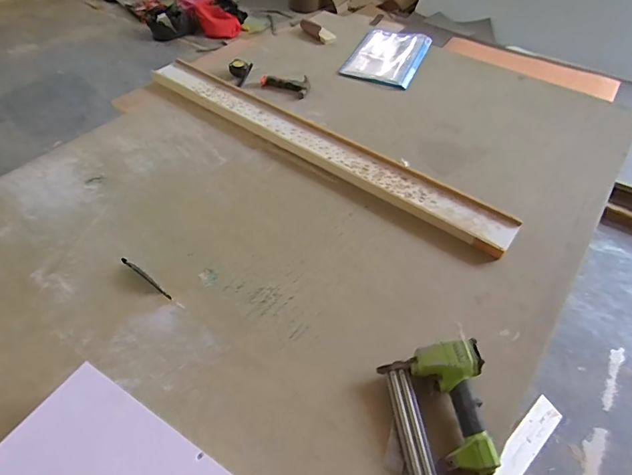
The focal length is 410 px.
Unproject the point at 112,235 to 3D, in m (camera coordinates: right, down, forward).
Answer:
(-0.442, -0.004, 0.881)

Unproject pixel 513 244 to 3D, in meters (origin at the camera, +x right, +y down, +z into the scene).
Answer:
(0.421, 0.015, 0.864)

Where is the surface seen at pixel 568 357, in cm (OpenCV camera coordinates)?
(93.5, 44.3, 150.0)

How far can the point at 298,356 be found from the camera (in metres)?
0.71

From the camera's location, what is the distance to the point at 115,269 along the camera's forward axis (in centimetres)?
82.3

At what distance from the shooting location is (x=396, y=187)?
3.194 feet

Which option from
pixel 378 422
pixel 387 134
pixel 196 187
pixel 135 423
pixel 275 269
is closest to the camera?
pixel 135 423

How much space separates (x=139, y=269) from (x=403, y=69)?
1038 mm

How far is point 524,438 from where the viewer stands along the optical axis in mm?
1264

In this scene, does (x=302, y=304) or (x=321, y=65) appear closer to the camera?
(x=302, y=304)

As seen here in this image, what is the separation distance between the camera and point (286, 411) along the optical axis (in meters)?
0.66

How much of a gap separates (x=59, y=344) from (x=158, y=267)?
0.695 ft

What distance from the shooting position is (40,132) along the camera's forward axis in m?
2.17

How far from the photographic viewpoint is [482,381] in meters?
0.70

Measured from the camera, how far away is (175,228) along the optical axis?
35.03 inches

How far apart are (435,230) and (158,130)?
0.77 metres

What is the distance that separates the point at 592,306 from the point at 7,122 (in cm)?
294.3

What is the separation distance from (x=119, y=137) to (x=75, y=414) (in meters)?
0.74

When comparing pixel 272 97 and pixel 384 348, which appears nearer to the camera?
pixel 384 348

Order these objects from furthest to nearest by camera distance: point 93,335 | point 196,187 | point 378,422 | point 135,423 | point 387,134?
point 387,134, point 196,187, point 93,335, point 378,422, point 135,423

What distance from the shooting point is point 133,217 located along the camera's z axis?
3.010 ft

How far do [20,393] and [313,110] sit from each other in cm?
95.3

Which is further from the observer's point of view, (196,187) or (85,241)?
(196,187)
